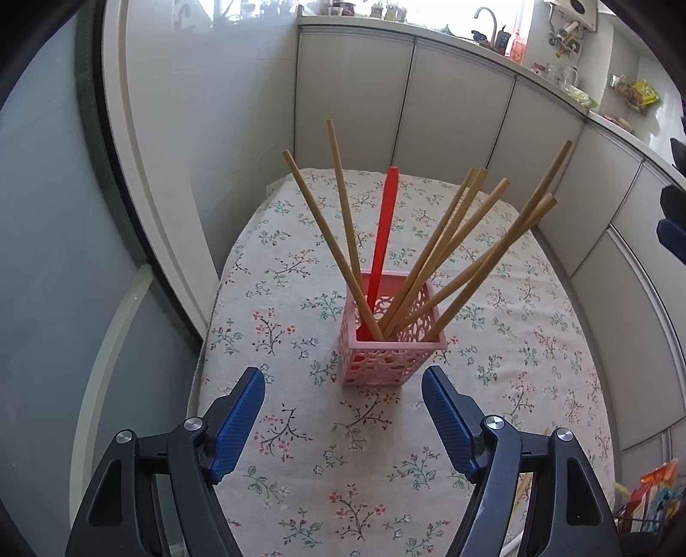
The z-distance from the camera to the pink perforated holder @ 389,346 is 18.8 centimeters.
The camera's distance to pixel 559,309 comes out to 37.8 centimeters.
The distance separating the pink perforated holder @ 389,346 and the floral tablecloth @ 278,308 is roughly 17.2 centimeters.
Judging by eye, the floral tablecloth @ 278,308 is 31.6 centimeters from the camera.
distance from pixel 160,285 to pixel 361,223 is roughly 34.0 centimeters
The real-world distance between pixel 499,107 and pixel 441,121 is approximately 25.9 centimeters.
The camera is separated from pixel 160,285 by 19.4 centimeters.
